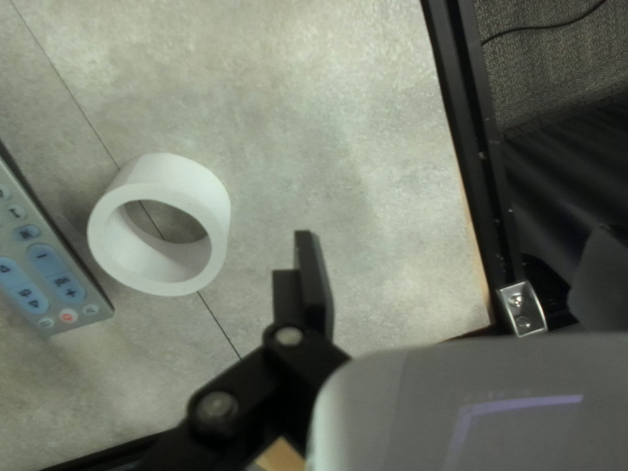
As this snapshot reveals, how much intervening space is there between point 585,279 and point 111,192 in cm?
18.6

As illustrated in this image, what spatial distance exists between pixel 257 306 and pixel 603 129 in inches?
38.39

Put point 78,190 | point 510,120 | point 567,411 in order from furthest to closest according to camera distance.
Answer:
point 510,120 > point 78,190 > point 567,411

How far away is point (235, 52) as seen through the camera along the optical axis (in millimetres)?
220

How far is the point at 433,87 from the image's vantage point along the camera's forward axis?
0.780 ft

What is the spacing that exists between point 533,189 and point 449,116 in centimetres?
74.9

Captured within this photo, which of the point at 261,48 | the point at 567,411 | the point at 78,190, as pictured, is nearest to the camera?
the point at 567,411

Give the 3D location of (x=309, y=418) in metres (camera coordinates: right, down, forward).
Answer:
(-0.001, 0.044, 0.113)

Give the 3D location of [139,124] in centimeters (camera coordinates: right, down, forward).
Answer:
(-8.8, -5.6, 23.0)

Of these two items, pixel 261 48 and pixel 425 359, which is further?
pixel 261 48

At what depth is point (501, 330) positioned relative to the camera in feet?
1.029

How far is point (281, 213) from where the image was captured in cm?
26.3

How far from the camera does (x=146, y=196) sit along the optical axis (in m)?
0.207

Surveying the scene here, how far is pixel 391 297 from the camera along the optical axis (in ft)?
0.983

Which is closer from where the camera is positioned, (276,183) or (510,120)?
(276,183)

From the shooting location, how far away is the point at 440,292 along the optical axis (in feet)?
0.989

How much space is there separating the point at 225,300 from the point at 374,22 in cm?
17.5

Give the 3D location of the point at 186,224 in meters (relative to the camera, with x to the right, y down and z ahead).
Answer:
(-0.072, -0.006, 0.260)

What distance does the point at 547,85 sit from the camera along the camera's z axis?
1.128 meters

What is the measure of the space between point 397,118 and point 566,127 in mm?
997

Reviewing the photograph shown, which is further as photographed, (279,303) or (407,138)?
(407,138)

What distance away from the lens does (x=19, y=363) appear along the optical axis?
298mm

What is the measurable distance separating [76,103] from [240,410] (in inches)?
7.50
